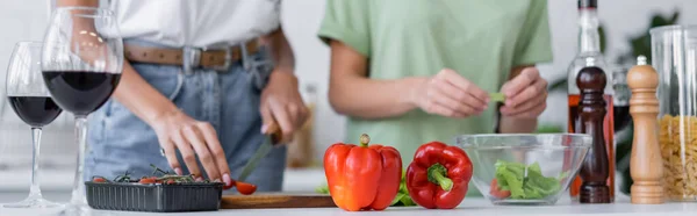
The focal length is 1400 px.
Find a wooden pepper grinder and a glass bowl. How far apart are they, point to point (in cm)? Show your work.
Wooden pepper grinder: at (645, 135), depth: about 191.1 cm
Glass bowl: at (524, 165), depth: about 183.8 cm
Gap across the image: about 17.8 cm
Depth gap = 191.1 - 183.8 = 7.3 cm
Total distance = sqrt(gap across the image^2 + depth gap^2) = sqrt(17.8^2 + 7.3^2) = 19.2 cm
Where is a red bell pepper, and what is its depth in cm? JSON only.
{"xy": [363, 174], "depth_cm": 171.8}
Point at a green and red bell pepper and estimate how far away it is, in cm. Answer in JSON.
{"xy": [438, 175], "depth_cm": 177.1}
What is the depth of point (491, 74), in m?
2.332
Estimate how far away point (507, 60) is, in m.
2.348
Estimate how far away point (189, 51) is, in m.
2.215
